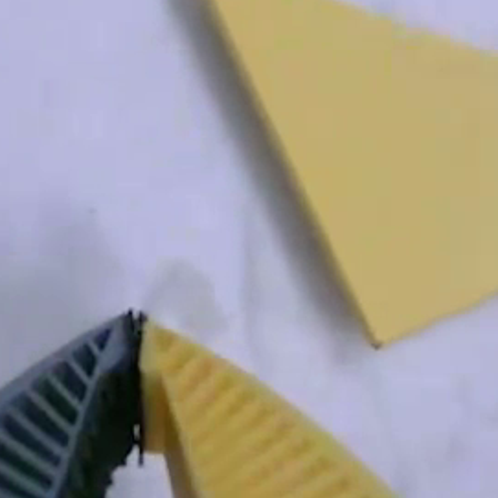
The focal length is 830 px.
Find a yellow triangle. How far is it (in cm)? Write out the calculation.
Position in the image: (456, 169)
Edge pixels: (386, 339), (483, 51)
Apparent size = sqrt((483 - 386)^2 + (339 - 51)^2) = 304 px
True size: about 4.7 cm
Depth = focal length * true size / apparent size = 830 * 4.7 / 304 = 12.8 cm
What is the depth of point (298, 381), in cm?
13.9
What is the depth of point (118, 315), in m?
0.140
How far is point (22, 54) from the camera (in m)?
0.139
